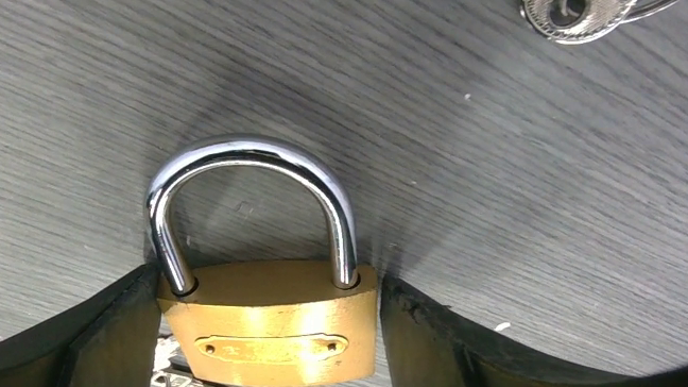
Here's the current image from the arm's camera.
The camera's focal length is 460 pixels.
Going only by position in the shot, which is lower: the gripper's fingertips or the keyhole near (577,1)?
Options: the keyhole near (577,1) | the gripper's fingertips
the gripper's fingertips
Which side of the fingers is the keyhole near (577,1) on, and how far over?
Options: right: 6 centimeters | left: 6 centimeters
right: 6 centimeters
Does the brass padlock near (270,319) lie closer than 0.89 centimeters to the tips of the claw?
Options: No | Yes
No
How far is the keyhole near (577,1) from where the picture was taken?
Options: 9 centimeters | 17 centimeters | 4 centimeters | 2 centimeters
9 centimeters
